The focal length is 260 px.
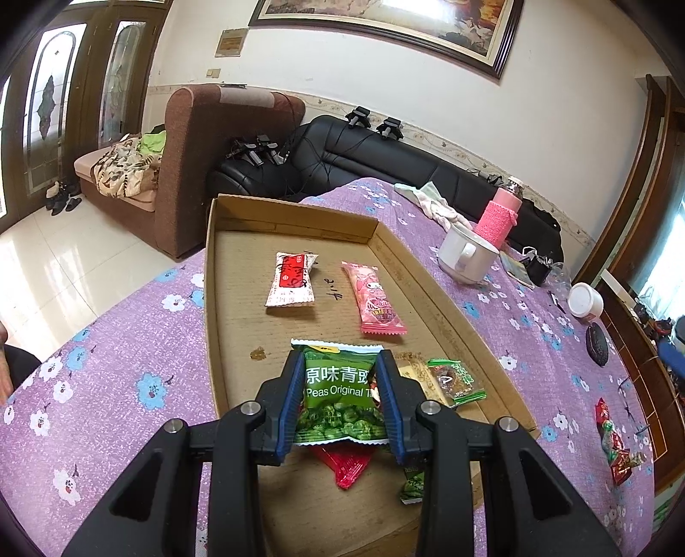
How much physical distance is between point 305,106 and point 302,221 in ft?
5.71

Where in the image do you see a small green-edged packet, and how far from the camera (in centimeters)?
(456,381), 18.4 centimeters

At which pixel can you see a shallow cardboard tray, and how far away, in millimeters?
(240, 309), 188 millimeters

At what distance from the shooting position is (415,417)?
0.07m

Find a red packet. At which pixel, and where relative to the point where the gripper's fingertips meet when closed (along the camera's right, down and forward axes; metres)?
[347,465], offset (0.004, 0.060, -0.013)

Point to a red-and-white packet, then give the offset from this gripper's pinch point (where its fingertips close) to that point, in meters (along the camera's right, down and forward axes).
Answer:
(291,285), offset (-0.038, -0.037, 0.075)

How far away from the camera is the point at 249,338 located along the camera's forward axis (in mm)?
172

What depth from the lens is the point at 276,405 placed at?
8.0 cm

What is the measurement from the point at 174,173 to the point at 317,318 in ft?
3.89

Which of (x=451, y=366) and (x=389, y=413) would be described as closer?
(x=389, y=413)

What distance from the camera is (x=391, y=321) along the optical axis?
0.21 meters

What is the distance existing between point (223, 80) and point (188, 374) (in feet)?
8.08

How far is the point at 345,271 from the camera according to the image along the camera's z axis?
274mm

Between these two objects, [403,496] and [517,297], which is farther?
[517,297]

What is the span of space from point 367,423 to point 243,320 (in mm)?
119

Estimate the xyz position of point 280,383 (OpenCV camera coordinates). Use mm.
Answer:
(-22, 36, 92)

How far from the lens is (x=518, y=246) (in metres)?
1.32

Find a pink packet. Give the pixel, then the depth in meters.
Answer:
[375, 302], 0.216 meters

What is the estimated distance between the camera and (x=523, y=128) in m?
1.15

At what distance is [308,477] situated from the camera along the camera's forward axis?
0.12m

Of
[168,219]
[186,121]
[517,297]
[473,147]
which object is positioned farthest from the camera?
[473,147]

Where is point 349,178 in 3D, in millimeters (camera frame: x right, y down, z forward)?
(54, -627, 1411)
